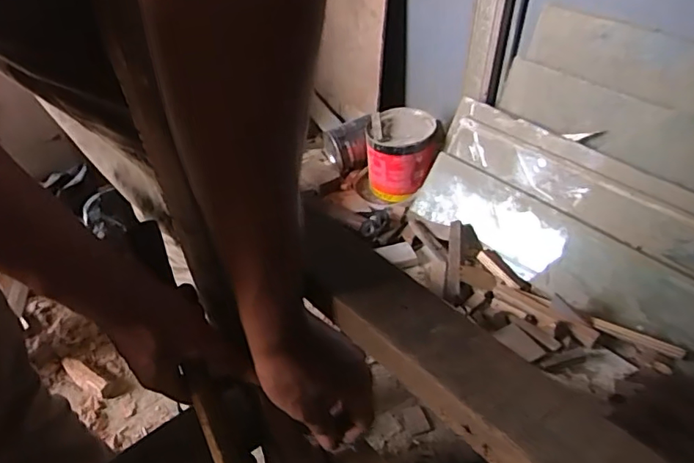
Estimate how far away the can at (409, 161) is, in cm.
123.1
